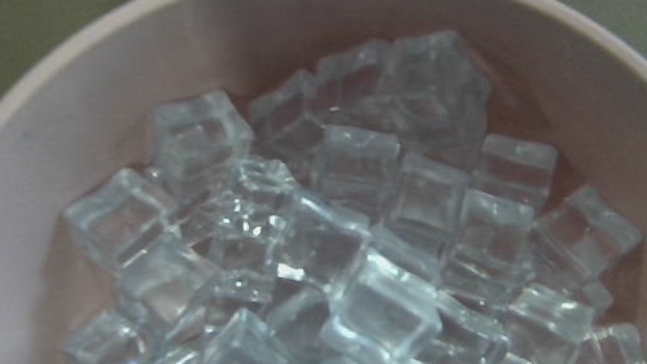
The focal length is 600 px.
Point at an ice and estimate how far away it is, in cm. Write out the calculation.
Pixel: (116, 223)
Endpoints: (81, 248), (163, 189)
Size in pixels = √((163 - 81)² + (248 - 189)²) = 101 px
Physical size ≈ 2.9 cm
Depth = focal length × physical size / size in pixels = 600 × 2.9 / 101 = 17.2 cm
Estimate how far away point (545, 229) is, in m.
0.175
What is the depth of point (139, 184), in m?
0.178
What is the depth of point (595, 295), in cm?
17.8
